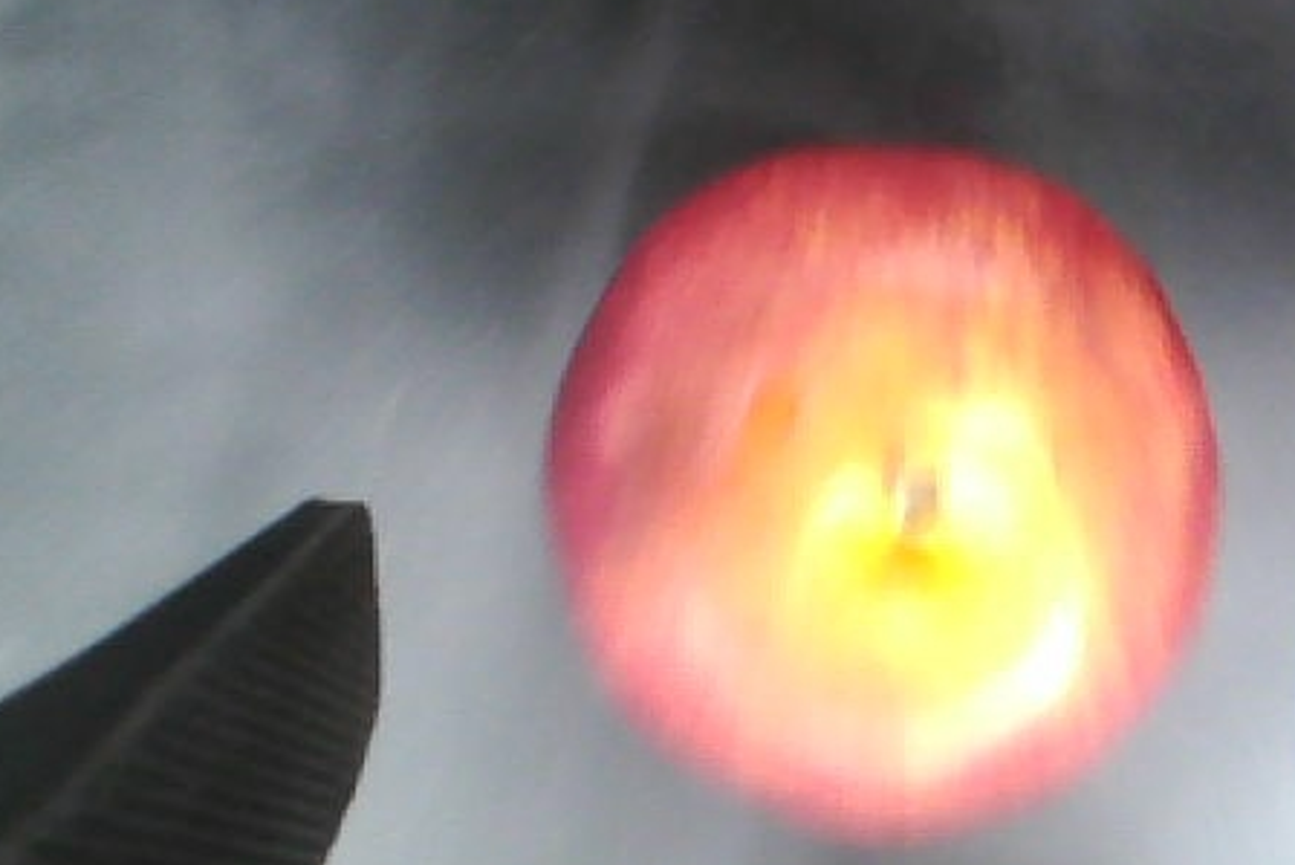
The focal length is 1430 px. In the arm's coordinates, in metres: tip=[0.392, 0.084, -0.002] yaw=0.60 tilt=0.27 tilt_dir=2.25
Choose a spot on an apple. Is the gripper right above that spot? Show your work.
Apple: at (880, 458)
Where the gripper would land: (864, 510)
Gap right in the picture ≈ 0.001 m
Gap up in the picture ≈ 0.005 m
Picture right, in the arm's axes = (cos(yaw), sin(yaw)) = (cos(0.60), sin(0.60)) = (0.825, 0.565)
Picture up, in the arm's axes = (-sin(yaw), cos(yaw)) = (-0.565, 0.825)
Move = gap right × picture right + gap up × picture up = 0.001 × (0.825, 0.565) + 0.005 × (-0.565, 0.825) = (-0.002, 0.005) m
New position = tip + move = (0.392, 0.084) + (-0.002, 0.005) = (0.390, 0.089) m
Length of the move = √((-0.002)² + 0.005²) = 0.005 m
Lined up (within 0.02 m)? 0.005 < 0.02, so yes
